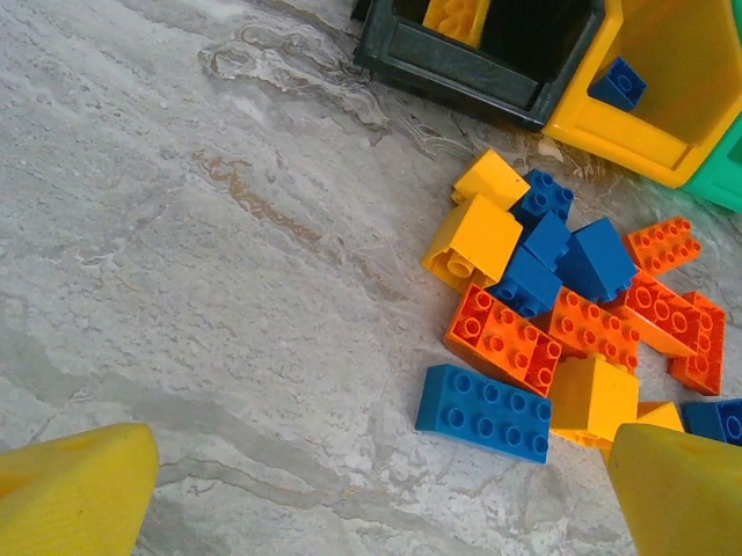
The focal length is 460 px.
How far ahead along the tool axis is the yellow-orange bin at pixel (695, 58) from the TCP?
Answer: 28.1 centimetres
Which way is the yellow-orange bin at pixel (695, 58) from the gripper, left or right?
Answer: right
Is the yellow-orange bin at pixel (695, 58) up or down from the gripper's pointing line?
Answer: up
